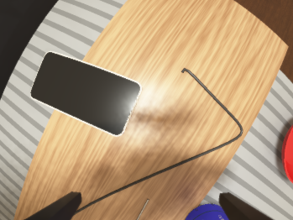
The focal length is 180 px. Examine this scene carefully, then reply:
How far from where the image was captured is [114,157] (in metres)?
0.22

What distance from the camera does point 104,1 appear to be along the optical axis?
9.15 inches

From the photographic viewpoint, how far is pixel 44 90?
0.22 meters

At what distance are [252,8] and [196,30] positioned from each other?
1161 millimetres

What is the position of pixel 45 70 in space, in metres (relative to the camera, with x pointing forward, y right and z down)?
(0.222, -0.139, -0.060)

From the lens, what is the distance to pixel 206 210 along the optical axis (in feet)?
0.65

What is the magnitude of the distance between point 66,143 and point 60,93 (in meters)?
0.07

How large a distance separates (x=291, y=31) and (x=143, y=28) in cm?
139.0

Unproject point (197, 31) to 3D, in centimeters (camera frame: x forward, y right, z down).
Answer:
(22.7, 6.9, -11.0)

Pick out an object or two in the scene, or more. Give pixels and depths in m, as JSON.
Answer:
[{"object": "phone", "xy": [86, 93], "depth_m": 0.220}, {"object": "hex key", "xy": [141, 211], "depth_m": 0.218}]

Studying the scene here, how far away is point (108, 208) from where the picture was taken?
222mm

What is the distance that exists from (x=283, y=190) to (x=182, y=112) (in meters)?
0.22

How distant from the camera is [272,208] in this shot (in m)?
0.22

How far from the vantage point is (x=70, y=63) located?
0.726 feet

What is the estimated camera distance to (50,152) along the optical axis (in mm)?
227
